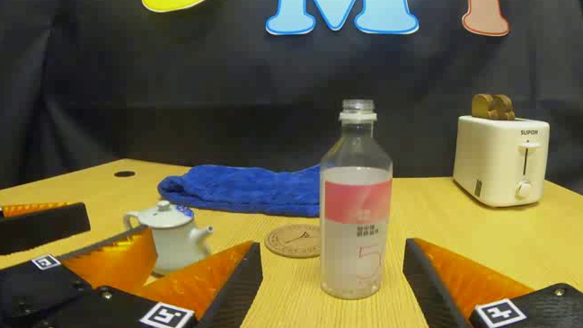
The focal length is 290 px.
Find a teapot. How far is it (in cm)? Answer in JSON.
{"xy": [172, 234], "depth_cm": 22.2}
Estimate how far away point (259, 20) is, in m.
0.652
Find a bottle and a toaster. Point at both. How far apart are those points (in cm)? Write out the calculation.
Bottle: at (356, 215), depth ≈ 20.1 cm
Toaster: at (500, 159), depth ≈ 38.7 cm
Gap across the image ≈ 24.4 cm
Depth gap = 38.7 - 20.1 = 18.6 cm
Straight-line distance = sqrt(gap across the image^2 + depth gap^2) = sqrt(24.4^2 + 18.6^2) = 30.7 cm
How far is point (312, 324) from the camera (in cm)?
18.1
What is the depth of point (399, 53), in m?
0.628
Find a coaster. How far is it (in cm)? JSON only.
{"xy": [294, 239], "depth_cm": 33.4}
